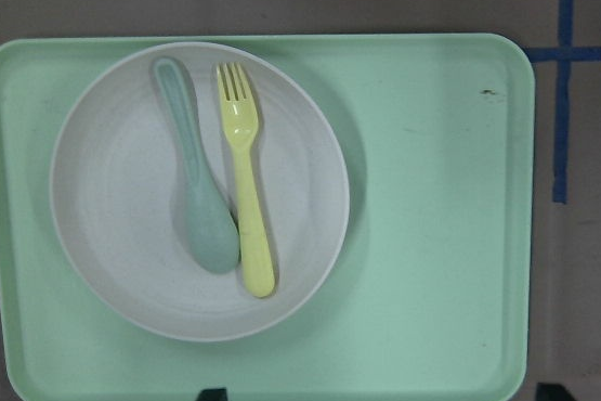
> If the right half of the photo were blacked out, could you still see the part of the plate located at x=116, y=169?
yes
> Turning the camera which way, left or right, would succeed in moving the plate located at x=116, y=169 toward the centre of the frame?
left
